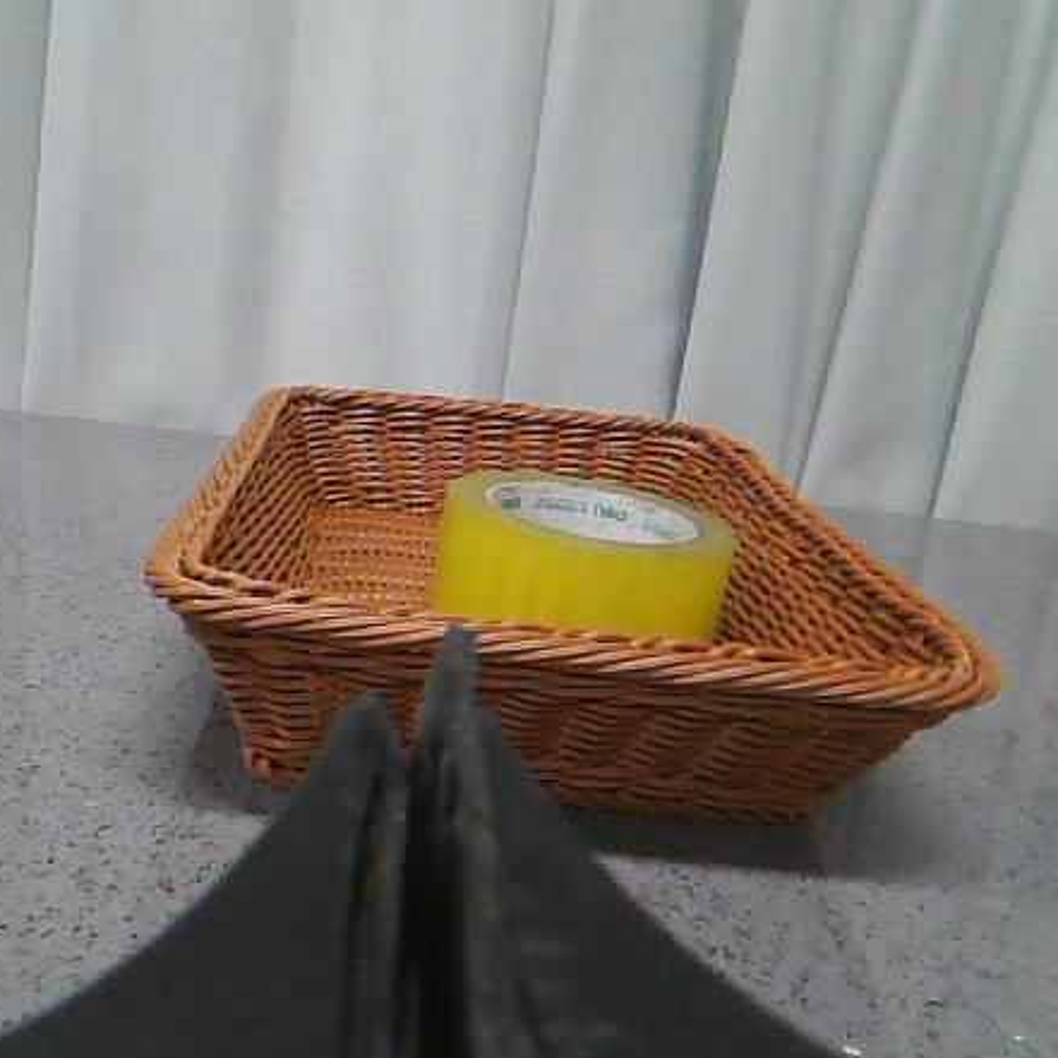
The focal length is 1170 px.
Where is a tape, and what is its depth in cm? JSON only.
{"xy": [581, 552], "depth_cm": 39.8}
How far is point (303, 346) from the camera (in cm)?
78.3
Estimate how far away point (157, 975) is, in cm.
6.9
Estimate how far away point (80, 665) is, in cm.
41.7
